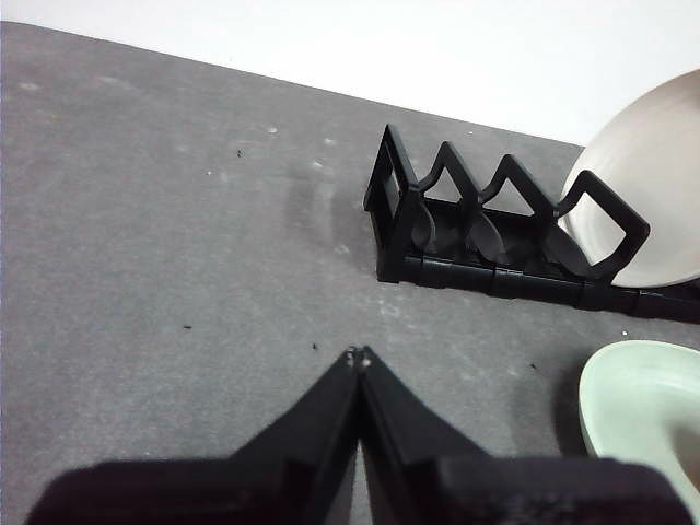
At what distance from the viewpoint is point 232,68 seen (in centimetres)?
69.4

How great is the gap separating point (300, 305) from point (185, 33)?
515 millimetres

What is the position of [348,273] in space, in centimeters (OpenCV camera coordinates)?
(-0.7, 0.8, 36.3)

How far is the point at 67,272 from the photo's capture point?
29.6cm

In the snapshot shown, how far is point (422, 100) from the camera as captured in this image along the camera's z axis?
74.0cm

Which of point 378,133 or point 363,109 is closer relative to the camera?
point 378,133

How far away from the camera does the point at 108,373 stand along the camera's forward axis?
0.247 meters

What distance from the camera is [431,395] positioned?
28.6 cm

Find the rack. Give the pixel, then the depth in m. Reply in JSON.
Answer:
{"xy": [492, 230], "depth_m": 0.411}

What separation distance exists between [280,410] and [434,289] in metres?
0.165

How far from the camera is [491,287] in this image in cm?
38.1

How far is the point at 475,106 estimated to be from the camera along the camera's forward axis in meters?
0.751

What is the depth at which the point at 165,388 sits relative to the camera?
247 millimetres

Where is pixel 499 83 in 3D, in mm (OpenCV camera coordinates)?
(207, -264, 732)

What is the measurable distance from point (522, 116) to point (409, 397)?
751 mm

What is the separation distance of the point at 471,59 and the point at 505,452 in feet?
1.957

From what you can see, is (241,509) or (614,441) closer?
(241,509)

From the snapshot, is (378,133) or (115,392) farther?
(378,133)
